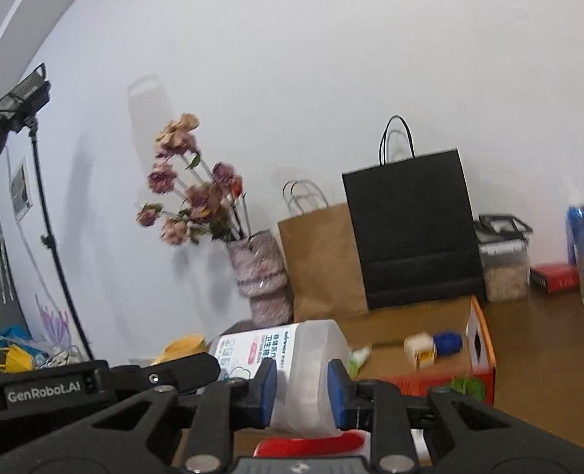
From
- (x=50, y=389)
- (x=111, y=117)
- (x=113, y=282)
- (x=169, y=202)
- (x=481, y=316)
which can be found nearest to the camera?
(x=50, y=389)

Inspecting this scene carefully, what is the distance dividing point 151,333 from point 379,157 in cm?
109.1

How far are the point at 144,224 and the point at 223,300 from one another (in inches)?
13.90

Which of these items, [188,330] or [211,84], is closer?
[211,84]

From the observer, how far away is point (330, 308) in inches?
30.70

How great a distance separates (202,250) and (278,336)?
92.9cm

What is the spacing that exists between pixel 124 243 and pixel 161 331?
1.248 ft

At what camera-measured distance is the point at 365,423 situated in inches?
3.33

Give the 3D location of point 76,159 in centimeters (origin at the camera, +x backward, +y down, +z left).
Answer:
(-128.5, -40.1, 100.0)

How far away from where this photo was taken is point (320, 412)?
123 millimetres

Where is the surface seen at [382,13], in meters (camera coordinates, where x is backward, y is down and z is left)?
(-0.672, -0.574, -0.216)

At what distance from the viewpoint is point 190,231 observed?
82.8 cm

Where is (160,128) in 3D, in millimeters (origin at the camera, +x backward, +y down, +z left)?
(-1027, -382, 443)

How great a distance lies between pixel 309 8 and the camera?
2.444 ft

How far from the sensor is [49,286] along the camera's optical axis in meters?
1.646

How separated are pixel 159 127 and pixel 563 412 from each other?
1.235 m

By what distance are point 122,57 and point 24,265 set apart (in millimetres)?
1733

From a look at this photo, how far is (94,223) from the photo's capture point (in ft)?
4.207

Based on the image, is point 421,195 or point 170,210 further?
point 170,210

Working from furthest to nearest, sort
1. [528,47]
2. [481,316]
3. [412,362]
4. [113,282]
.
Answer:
[113,282]
[528,47]
[412,362]
[481,316]

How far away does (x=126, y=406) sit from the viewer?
7.3 centimetres

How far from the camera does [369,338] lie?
57.2 cm
